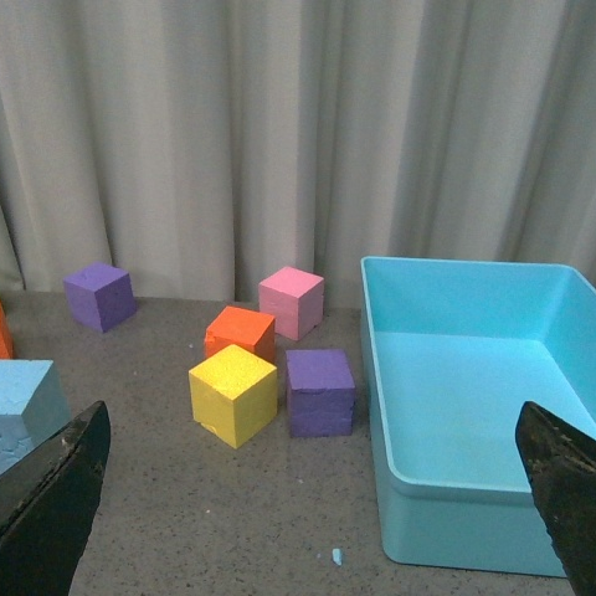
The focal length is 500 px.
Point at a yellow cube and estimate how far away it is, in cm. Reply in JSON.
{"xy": [232, 385], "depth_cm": 44.0}
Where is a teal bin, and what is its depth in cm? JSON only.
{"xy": [467, 340], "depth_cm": 60.8}
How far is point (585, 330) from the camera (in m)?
0.51
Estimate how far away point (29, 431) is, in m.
0.35
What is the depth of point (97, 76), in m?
0.58
